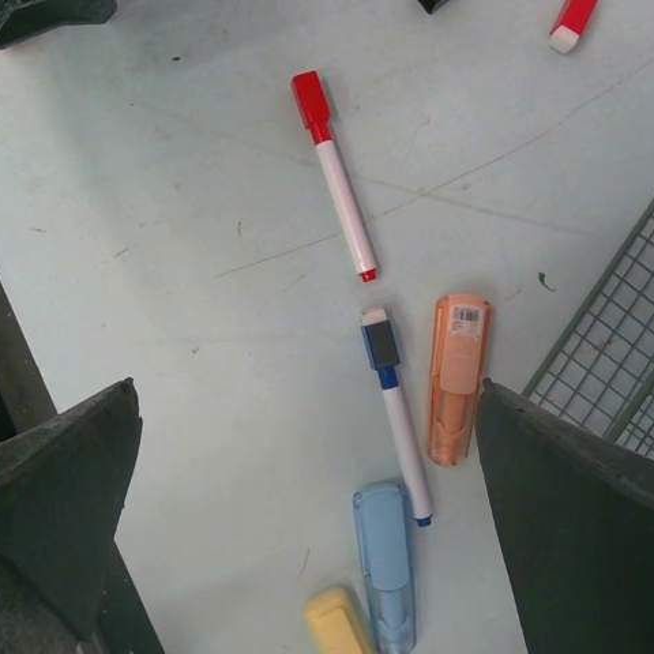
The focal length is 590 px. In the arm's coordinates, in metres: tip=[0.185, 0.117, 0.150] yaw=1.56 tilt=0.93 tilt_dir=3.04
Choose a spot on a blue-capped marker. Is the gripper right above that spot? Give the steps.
Blue-capped marker: pixel (374, 320)
Spot straight below the gripper: (273, 371)
Error right in the picture ≈ 0.048 m
Error up in the picture ≈ 0.025 m
Picture right, in the arm's axes = (cos(yaw), sin(yaw)) = (cos(1.56), sin(1.56)) = (0.011, 1.000)
Picture up, in the arm's axes = (-sin(yaw), cos(yaw)) = (-1.000, 0.011)
Move = error right × picture right + error up × picture up = 0.048 × (0.011, 1.000) + 0.025 × (-1.000, 0.011) = (-0.024, 0.048) m
Target = tip + move = (0.185, 0.117) + (-0.024, 0.048) = (0.161, 0.165) m
Distance to move = √((-0.024)² + 0.048²) = 0.054 m
Lined up (within 0.02 m)? 0.054 ≥ 0.02, so no
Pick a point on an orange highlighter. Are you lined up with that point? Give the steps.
Orange highlighter: pixel (462, 320)
Spot straight below the gripper: (273, 371)
Error right in the picture ≈ 0.092 m
Error up in the picture ≈ 0.025 m
Picture right, in the arm's axes = (cos(yaw), sin(yaw)) = (cos(1.56), sin(1.56)) = (0.011, 1.000)
Picture up, in the arm's axes = (-sin(yaw), cos(yaw)) = (-1.000, 0.011)
Move = error right × picture right + error up × picture up = 0.092 × (0.011, 1.000) + 0.025 × (-1.000, 0.011) = (-0.024, 0.092) m
Target = tip + move = (0.185, 0.117) + (-0.024, 0.092) = (0.161, 0.209) m
Distance to move = √((-0.024)² + 0.092²) = 0.095 m
Lined up (within 0.02 m)? 0.095 ≥ 0.02, so no
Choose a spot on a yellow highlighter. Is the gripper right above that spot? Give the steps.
Yellow highlighter: pixel (330, 609)
Spot straight below the gripper: (273, 371)
Error right in the picture ≈ 0.027 m
Error up in the picture ≈ -0.114 m
Picture right, in the arm's axes = (cos(yaw), sin(yaw)) = (cos(1.56), sin(1.56)) = (0.011, 1.000)
Picture up, in the arm's axes = (-sin(yaw), cos(yaw)) = (-1.000, 0.011)
Move = error right × picture right + error up × picture up = 0.027 × (0.011, 1.000) + (-0.114) × (-1.000, 0.011) = (0.114, 0.026) m
Target = tip + move = (0.185, 0.117) + (0.114, 0.026) = (0.299, 0.143) m
Distance to move = √(0.114² + 0.026²) = 0.117 m
Lined up (within 0.02 m)? 0.117 ≥ 0.02, so no
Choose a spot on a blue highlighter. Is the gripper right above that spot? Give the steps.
Blue highlighter: pixel (378, 500)
Spot straight below the gripper: (273, 371)
Error right in the picture ≈ 0.050 m
Error up in the picture ≈ -0.062 m
Picture right, in the arm's axes = (cos(yaw), sin(yaw)) = (cos(1.56), sin(1.56)) = (0.011, 1.000)
Picture up, in the arm's axes = (-sin(yaw), cos(yaw)) = (-1.000, 0.011)
Move = error right × picture right + error up × picture up = 0.050 × (0.011, 1.000) + (-0.062) × (-1.000, 0.011) = (0.063, 0.049) m
Target = tip + move = (0.185, 0.117) + (0.063, 0.049) = (0.248, 0.166) m
Distance to move = √(0.063² + 0.049²) = 0.080 m
Lined up (within 0.02 m)? 0.080 ≥ 0.02, so no
